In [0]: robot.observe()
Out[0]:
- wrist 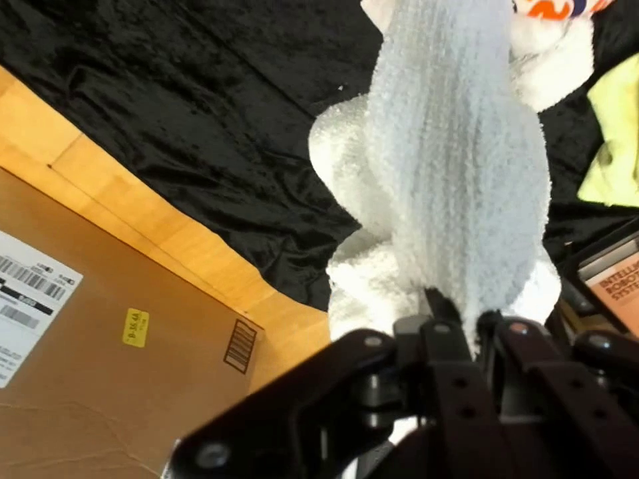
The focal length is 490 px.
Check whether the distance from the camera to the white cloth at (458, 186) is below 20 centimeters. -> Yes
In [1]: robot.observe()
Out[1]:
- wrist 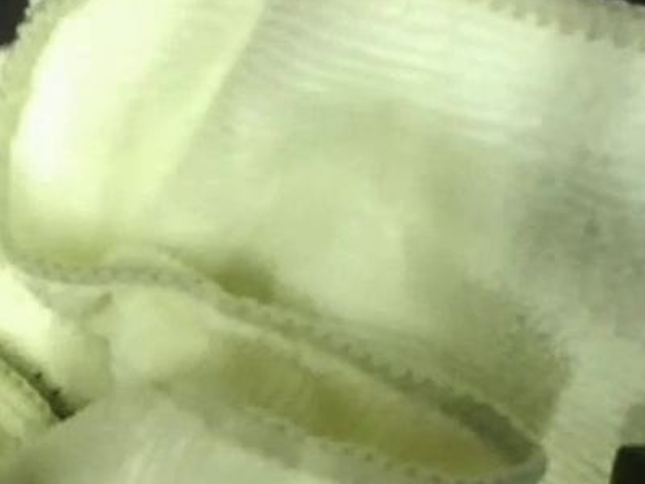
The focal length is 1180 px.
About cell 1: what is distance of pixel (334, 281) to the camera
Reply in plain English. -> Estimated at 18 centimeters.
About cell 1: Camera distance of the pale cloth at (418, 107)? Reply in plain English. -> 17 centimeters or so.
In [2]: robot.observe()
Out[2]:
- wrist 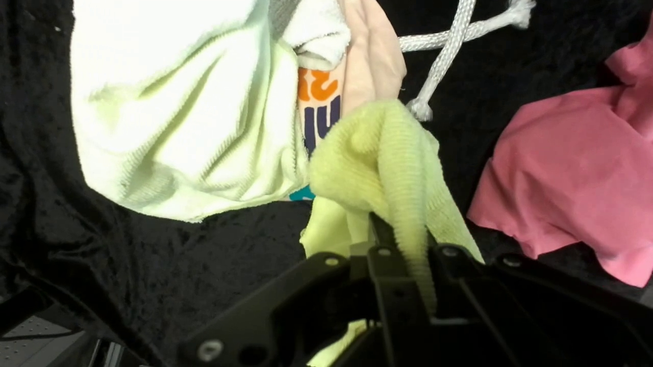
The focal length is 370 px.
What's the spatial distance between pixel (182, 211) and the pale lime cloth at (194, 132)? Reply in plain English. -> ~12 centimeters
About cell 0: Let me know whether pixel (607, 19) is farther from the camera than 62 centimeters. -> No
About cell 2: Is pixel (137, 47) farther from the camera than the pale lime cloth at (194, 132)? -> No
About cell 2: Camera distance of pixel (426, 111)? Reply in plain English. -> 34 centimeters from the camera.
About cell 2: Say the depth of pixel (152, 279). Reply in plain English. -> Close to 42 centimeters.
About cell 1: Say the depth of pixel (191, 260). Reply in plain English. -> 18 centimeters, roughly.
